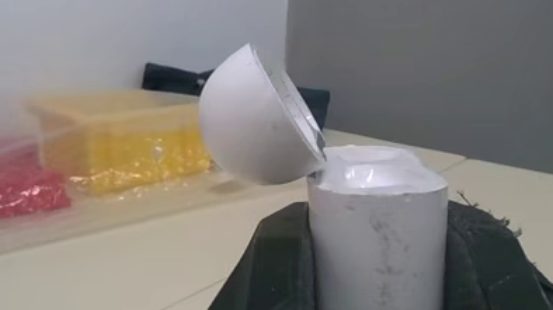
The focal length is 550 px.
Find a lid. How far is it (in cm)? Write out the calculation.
Position in the image: (263, 136)
Edges: (220, 65), (288, 181)
Size in pixels = √((288 - 220)² + (181 - 65)²) = 134 px
Actual size ≈ 2.0 cm
Distance = focal length · actual size / size in pixels = 550 · 2.0 / 134 = 8.2 cm
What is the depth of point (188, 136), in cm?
56.8
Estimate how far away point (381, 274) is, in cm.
7.5
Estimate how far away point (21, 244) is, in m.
0.404
